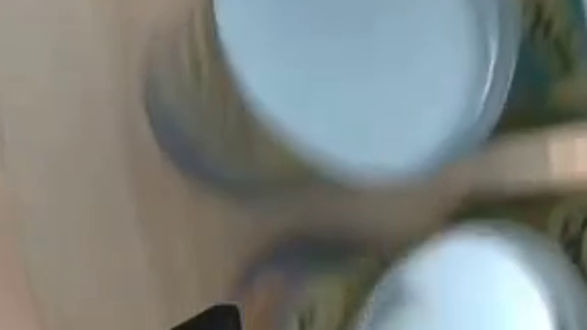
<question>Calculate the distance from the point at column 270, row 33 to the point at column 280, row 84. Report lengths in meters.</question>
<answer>about 0.010 m</answer>
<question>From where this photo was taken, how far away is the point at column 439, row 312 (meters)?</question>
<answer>about 0.146 m</answer>
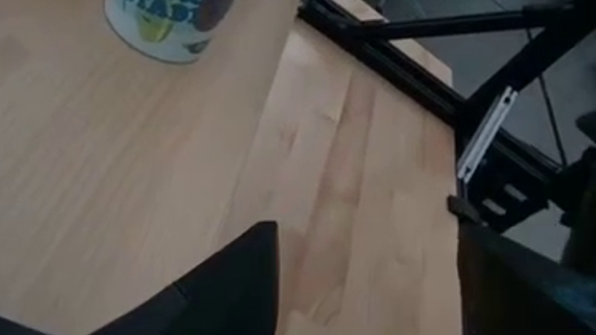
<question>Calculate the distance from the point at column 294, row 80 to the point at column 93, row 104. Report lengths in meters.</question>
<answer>about 0.391 m</answer>
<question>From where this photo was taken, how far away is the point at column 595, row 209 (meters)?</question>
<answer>about 0.295 m</answer>
